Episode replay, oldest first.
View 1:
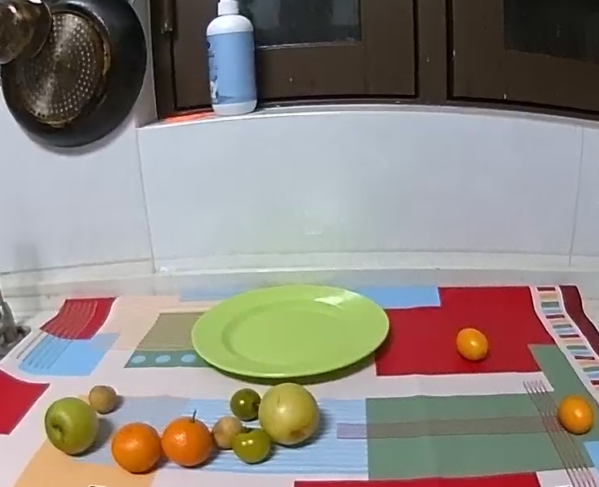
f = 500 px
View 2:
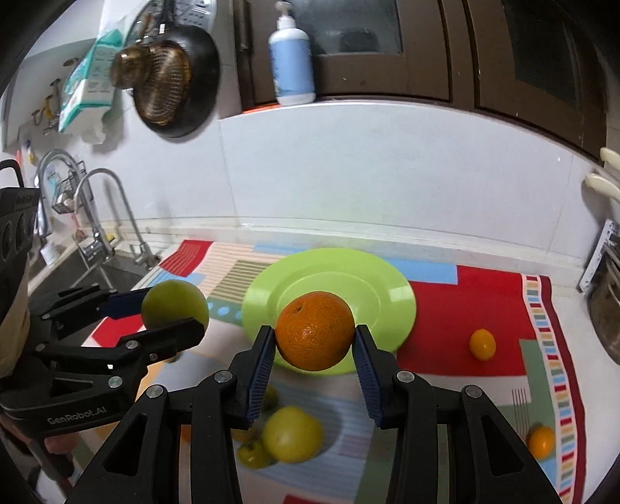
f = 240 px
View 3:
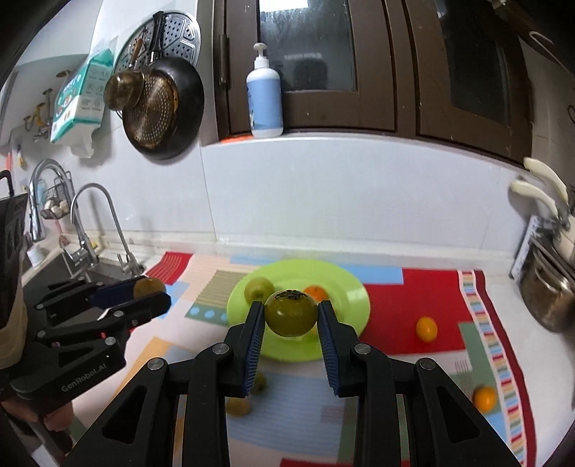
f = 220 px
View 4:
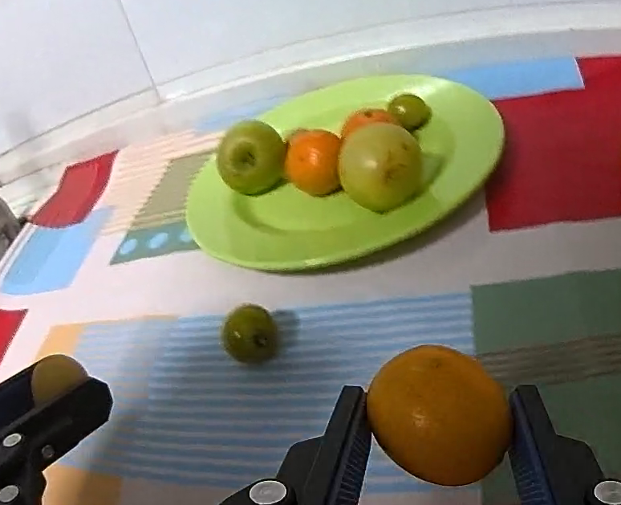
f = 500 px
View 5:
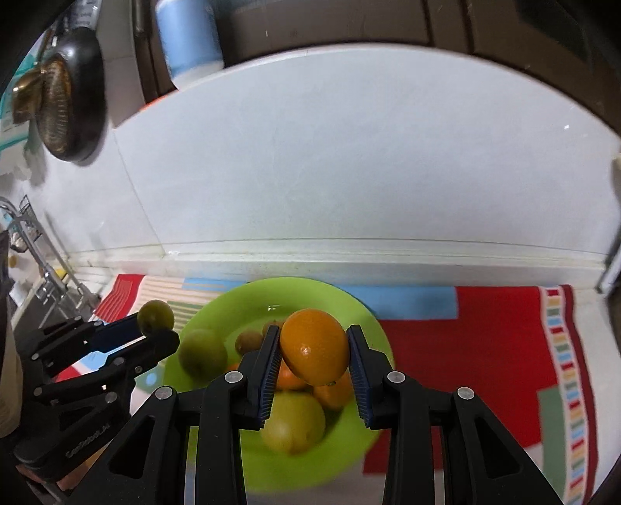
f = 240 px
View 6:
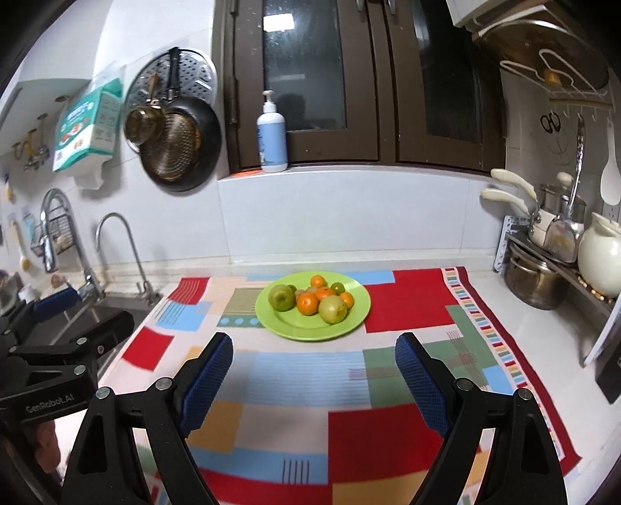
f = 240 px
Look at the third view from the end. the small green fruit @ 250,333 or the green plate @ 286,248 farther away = green plate
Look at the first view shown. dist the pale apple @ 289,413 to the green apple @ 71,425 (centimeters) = 18.4
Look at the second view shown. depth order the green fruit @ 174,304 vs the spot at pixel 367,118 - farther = spot at pixel 367,118
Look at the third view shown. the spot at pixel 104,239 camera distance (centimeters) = 56.6
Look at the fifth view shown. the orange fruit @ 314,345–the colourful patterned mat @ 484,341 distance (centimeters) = 19.3
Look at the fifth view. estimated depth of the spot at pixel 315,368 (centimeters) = 9.9
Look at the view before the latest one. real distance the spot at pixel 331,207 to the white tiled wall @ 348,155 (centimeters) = 5.4
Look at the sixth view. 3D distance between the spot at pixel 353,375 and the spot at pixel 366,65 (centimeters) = 63.6
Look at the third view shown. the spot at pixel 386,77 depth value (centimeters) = 29.5
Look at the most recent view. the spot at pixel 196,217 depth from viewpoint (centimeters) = 51.7
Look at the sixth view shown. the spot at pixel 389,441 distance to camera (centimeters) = 21.6
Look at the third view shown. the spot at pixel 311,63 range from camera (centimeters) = 31.9
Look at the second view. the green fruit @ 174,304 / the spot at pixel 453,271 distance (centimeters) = 35.6
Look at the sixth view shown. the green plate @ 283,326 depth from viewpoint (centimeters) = 40.0
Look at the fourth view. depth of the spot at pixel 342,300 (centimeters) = 25.2
